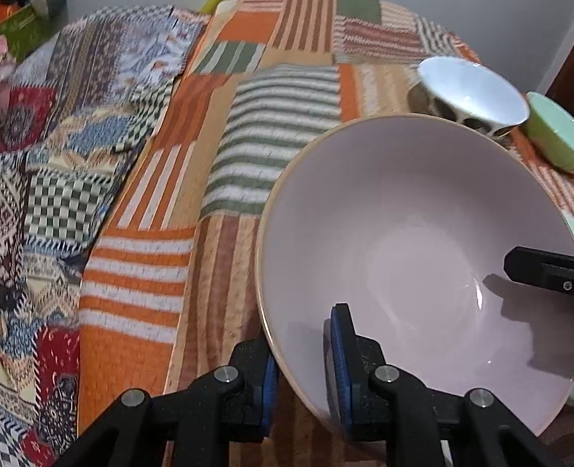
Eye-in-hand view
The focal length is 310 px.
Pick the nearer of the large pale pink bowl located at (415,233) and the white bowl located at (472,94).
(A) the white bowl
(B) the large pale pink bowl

(B) the large pale pink bowl

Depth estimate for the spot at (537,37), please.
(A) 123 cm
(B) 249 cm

(A) 123 cm

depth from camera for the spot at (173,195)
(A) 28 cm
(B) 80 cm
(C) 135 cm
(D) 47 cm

(A) 28 cm

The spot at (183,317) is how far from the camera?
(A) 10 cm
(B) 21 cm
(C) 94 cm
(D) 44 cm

(B) 21 cm

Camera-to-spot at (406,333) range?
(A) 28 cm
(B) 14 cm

(B) 14 cm

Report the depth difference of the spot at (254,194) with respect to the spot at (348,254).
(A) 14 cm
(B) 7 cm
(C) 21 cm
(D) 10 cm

(D) 10 cm

